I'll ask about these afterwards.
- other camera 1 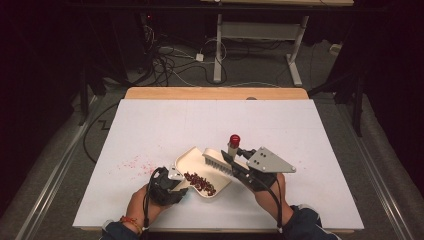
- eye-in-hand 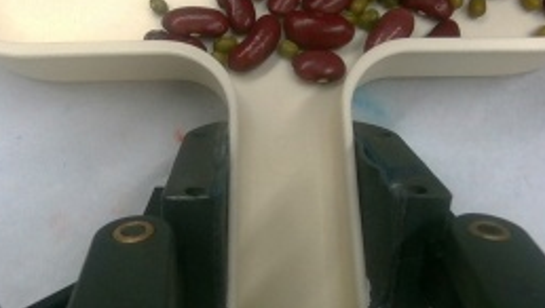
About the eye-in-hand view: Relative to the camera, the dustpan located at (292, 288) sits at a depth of 93 mm.
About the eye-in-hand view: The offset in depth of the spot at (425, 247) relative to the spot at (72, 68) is -32 mm.
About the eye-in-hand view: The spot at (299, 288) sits 93 mm from the camera.
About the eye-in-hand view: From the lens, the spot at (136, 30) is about 112 mm away.
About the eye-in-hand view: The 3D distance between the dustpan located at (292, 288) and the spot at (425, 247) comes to 36 mm.
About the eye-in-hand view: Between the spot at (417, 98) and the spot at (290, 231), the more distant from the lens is the spot at (417, 98).
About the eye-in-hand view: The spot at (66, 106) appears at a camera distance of 116 mm.
